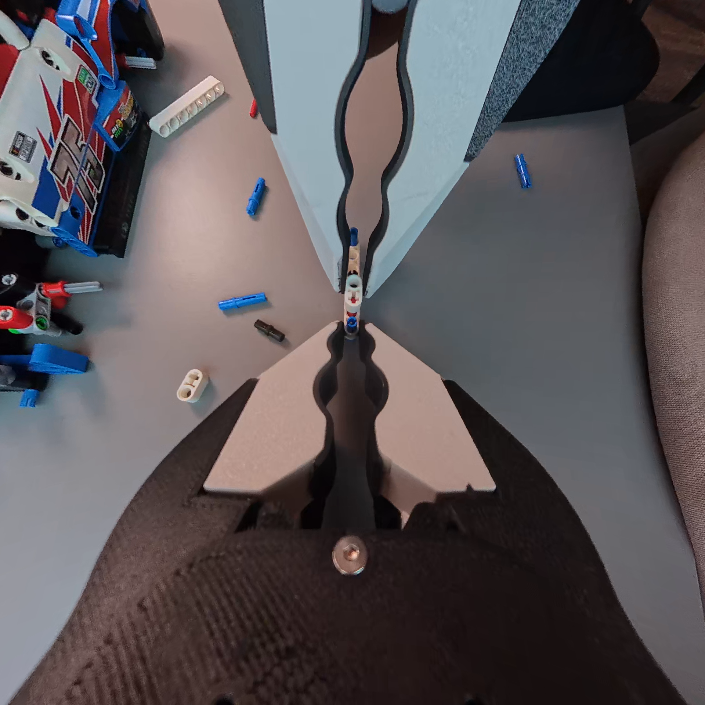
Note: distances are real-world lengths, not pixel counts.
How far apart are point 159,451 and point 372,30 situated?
195mm

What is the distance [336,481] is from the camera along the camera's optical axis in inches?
5.47

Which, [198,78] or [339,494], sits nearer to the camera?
[339,494]

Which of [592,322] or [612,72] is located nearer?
[592,322]

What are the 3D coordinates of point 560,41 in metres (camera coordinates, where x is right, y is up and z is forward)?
(0.142, 0.213, 0.203)

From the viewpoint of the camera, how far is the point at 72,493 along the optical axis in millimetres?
130

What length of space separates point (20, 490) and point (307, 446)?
0.148 meters

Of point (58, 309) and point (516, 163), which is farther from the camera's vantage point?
point (516, 163)

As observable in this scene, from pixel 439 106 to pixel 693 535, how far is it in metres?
0.215

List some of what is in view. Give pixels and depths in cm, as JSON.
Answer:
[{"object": "beige cushion", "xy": [679, 343], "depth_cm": 15.0}, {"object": "small white connector", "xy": [192, 385], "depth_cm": 14.0}, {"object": "slim white Lego beam", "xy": [353, 301], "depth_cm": 13.5}, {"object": "long white beam", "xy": [187, 106], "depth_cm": 18.4}, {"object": "black pin", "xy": [269, 330], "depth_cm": 15.1}]

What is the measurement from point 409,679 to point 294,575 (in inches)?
0.79

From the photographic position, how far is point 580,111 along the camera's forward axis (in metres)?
0.214

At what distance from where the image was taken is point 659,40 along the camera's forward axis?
54.90 inches

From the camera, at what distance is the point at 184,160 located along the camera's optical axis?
0.596 feet

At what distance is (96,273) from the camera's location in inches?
6.22

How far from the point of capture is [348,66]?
8.0 cm

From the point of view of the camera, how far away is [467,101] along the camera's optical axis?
0.084 metres

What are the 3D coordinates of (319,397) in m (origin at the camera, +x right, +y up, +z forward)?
(-0.010, -0.014, 0.091)
